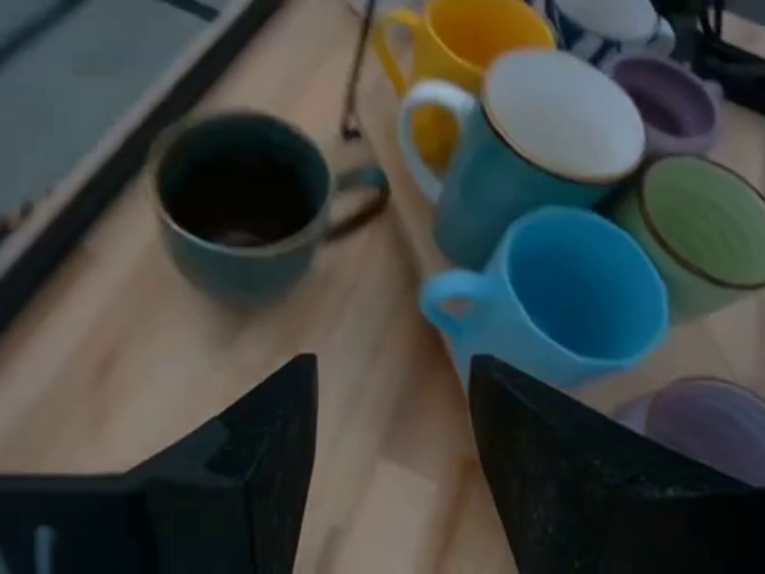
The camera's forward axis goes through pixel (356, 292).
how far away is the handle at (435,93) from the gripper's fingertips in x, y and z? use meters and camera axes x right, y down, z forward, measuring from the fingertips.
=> (0.034, -0.129, 0.177)
